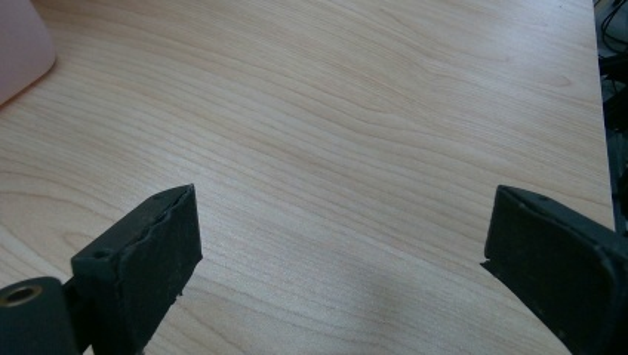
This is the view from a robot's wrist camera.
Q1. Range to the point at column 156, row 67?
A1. It's 180 millimeters away.

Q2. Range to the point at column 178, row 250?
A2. It's 81 millimeters away.

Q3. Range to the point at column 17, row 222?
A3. It's 128 millimeters away.

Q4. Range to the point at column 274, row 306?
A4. It's 124 millimeters away.

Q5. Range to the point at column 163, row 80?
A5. It's 175 millimeters away.

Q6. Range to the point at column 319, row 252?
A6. It's 137 millimeters away.

